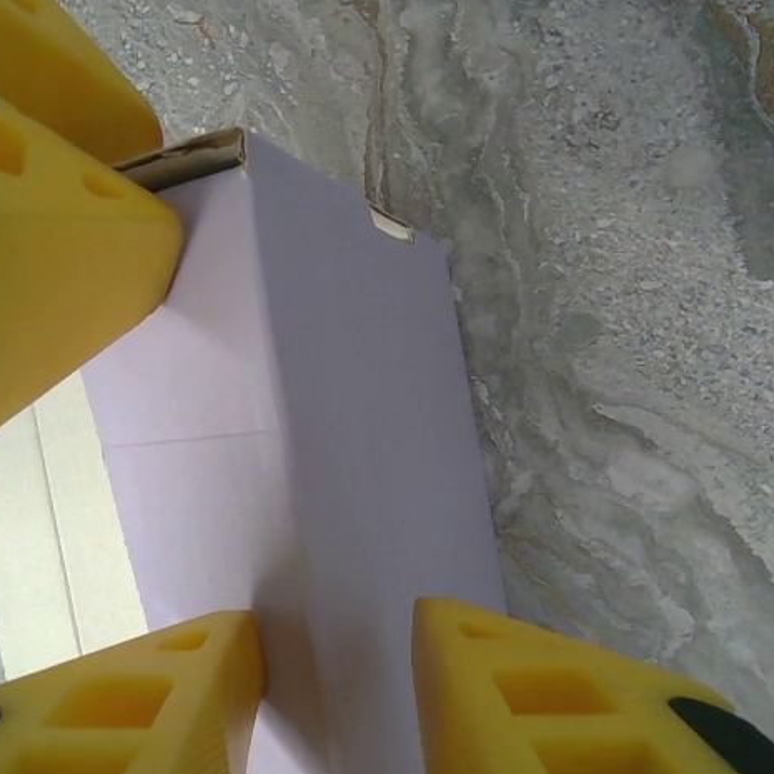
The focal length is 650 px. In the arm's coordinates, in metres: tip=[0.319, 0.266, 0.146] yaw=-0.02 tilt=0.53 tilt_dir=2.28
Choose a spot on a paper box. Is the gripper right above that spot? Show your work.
Paper box: pixel (285, 411)
Where the gripper would land: (334, 633)
Gap right in the image: about -0.004 m
Gap up in the image: about 0.033 m
Image right, in the arm's axes = (cos(yaw), sin(yaw)) = (cos(-0.02), sin(-0.02)) = (1.000, -0.020)
Image up, in the arm's axes = (-sin(yaw), cos(yaw)) = (0.020, 1.000)
Move = gap right * image right + gap up * image up = -0.004 * (1.000, -0.020) + 0.033 * (0.020, 1.000) = (-0.003, 0.033) m
New position = tip + move = (0.319, 0.266) + (-0.003, 0.033) = (0.316, 0.299) m
Length of the move = sqrt((-0.003)^2 + 0.033^2) = 0.033 m
Lined up (within 0.02 m)? 0.033 >= 0.02, so no
